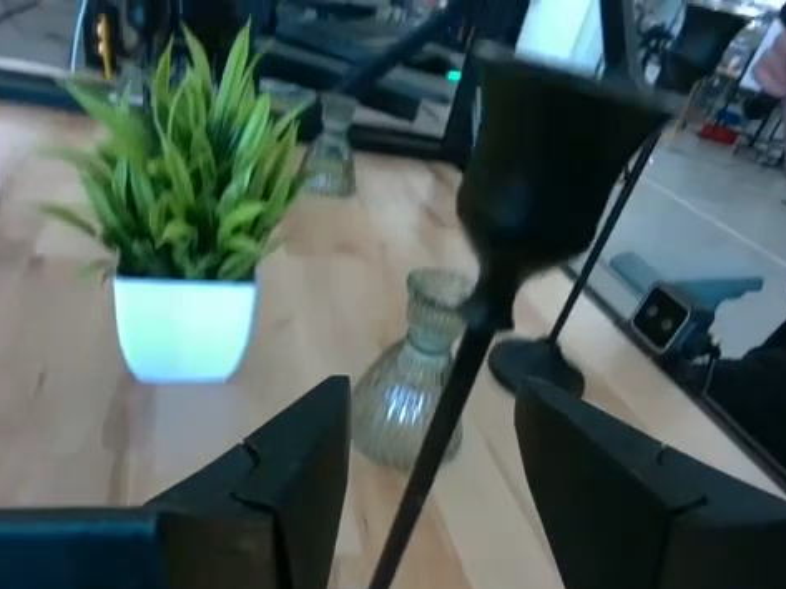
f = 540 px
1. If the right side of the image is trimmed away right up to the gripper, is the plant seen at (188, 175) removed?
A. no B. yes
A.
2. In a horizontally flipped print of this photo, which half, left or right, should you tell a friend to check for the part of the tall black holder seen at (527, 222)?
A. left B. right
A.
